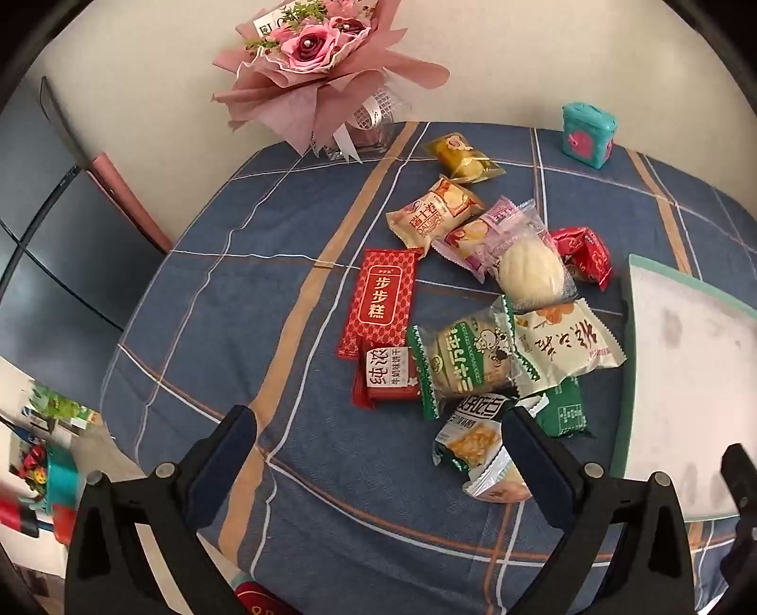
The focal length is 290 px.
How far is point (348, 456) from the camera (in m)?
0.211
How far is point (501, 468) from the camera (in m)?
0.134
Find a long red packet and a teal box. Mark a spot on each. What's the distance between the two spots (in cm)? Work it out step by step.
Long red packet: pixel (382, 297), depth ≈ 26.3 cm
Teal box: pixel (590, 129), depth ≈ 25.4 cm
Difference in the image plane ≈ 38.9 cm
Depth difference = 26.3 - 25.4 = 0.9 cm
Straight-line distance = sqrt(difference in the image plane^2 + depth difference^2) = sqrt(38.9^2 + 0.9^2) = 38.9 cm
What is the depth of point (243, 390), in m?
0.265
